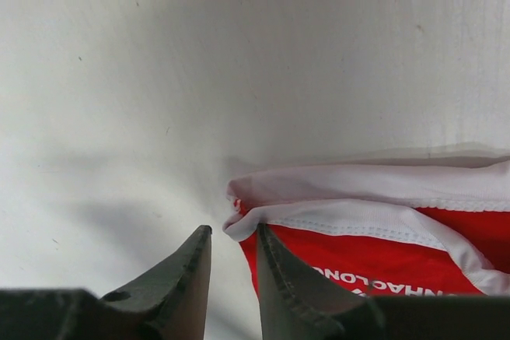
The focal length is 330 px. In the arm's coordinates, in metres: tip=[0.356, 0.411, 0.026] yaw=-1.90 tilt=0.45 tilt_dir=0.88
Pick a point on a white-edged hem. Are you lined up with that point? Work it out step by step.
White-edged hem: at (343, 214)
Going straight down, the gripper lands at: (231, 227)
Gap right in the image ≈ 0.044 m
Gap up in the image ≈ 0.026 m
Image right, in the arm's axes = (cos(yaw), sin(yaw)) = (cos(-1.90), sin(-1.90)) = (-0.323, -0.946)
Image up, in the arm's axes = (-sin(yaw), cos(yaw)) = (0.946, -0.323)
Move = gap right * image right + gap up * image up = 0.044 * (-0.323, -0.946) + 0.026 * (0.946, -0.323) = (0.010, -0.050) m
Target = tip + move = (0.356, 0.411) + (0.010, -0.050) = (0.366, 0.361) m
Length of the move = sqrt(0.010^2 + (-0.050)^2) = 0.051 m
Lined up (within 0.02 m)? 0.051 >= 0.02, so no
